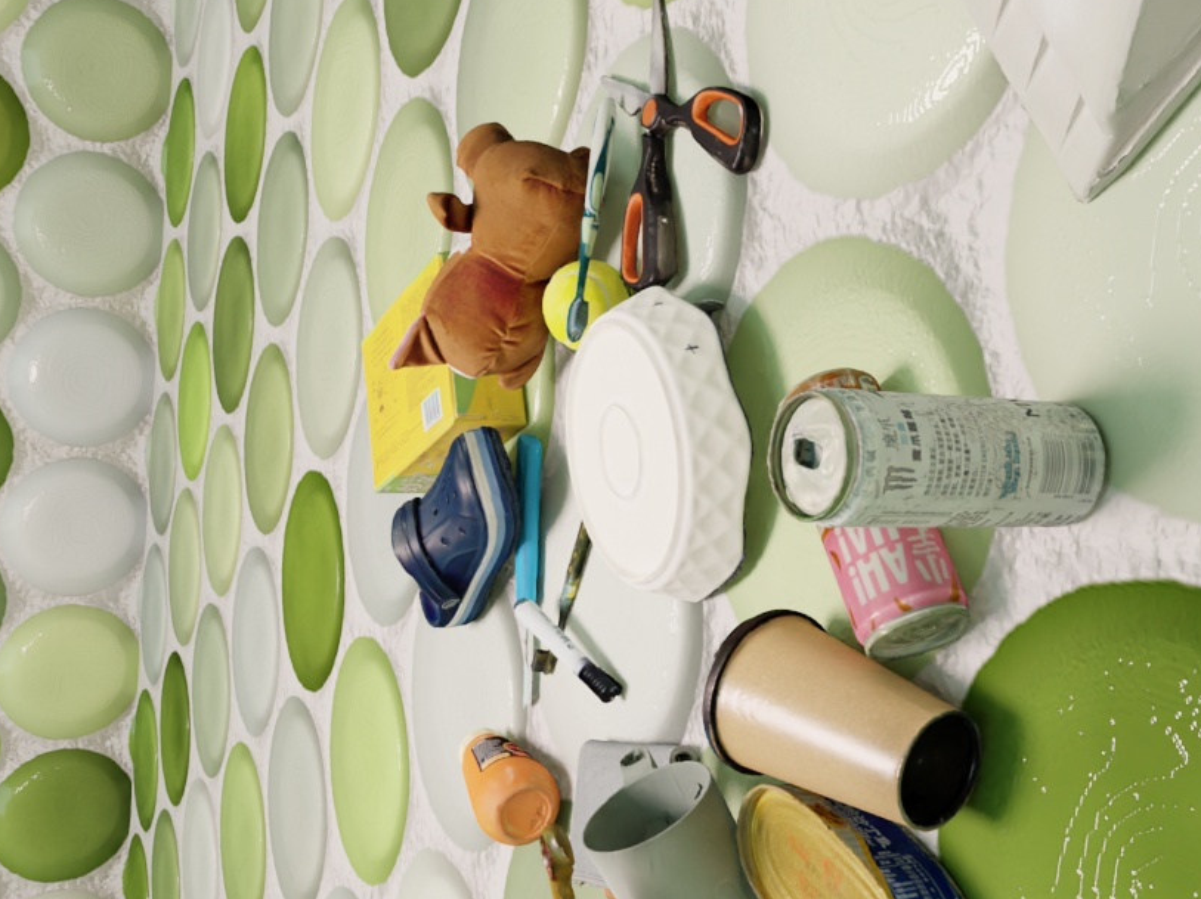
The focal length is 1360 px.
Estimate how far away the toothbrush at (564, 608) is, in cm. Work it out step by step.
Opposite edges: (584, 524), (537, 674)
Real size across the view ≈ 12.0 cm
Apparent size = √((584 − 537)² + (674 − 524)²) = 157 px
Distance from the camera = focal length × real size / apparent size = 1360 × 12.0 / 157 = 103.9 cm
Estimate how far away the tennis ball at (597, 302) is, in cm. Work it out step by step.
Opposite edges: (549, 335), (616, 268)
Real size across the view ≈ 6.7 cm
Apparent size = √((616 − 549)² + (335 − 268)²) = 95 px
Distance from the camera = focal length × real size / apparent size = 1360 × 6.7 / 95 = 95.9 cm
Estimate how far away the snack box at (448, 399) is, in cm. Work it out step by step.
Opposite edges: (421, 270), (514, 435)
Real size across the view ≈ 16.9 cm
Apparent size = √((514 − 421)² + (435 − 270)²) = 189 px
Distance from the camera = focal length × real size / apparent size = 1360 × 16.9 / 189 = 121.6 cm
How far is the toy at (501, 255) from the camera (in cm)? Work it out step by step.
Opposite edges: (522, 140), (467, 377)
Real size across the view ≈ 18.2 cm
Apparent size = √((522 − 467)² + (377 − 140)²) = 243 px
Distance from the camera = focal length × real size / apparent size = 1360 × 18.2 / 243 = 101.9 cm
